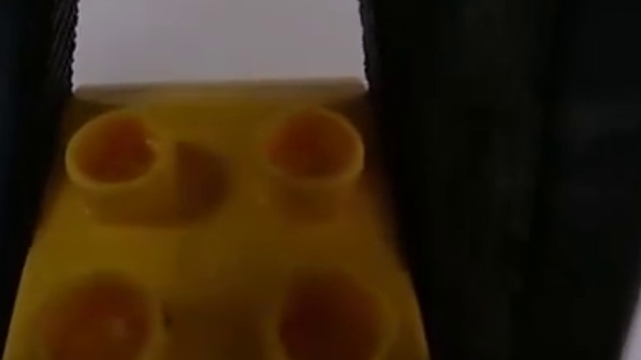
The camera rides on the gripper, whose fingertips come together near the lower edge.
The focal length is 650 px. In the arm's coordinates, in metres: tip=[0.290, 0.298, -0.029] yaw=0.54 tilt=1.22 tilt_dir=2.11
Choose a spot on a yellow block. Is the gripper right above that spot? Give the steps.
Yellow block: at (216, 340)
Going straight down, the gripper lands at: (232, 347)
Error right in the picture: about -0.001 m
Error up in the picture: about -0.019 m
Picture right, in the arm's axes = (cos(yaw), sin(yaw)) = (cos(0.54), sin(0.54)) = (0.858, 0.514)
Picture up, in the arm's axes = (-sin(yaw), cos(yaw)) = (-0.514, 0.858)
Move = error right * picture right + error up * picture up = -0.001 * (0.858, 0.514) + (-0.019) * (-0.514, 0.858) = (0.009, -0.017) m
Target = tip + move = (0.290, 0.298) + (0.009, -0.017) = (0.299, 0.281) m
Length of the move = sqrt(0.009^2 + (-0.017)^2) = 0.019 m
Lined up (within 0.02 m)? 0.019 < 0.02, so yes
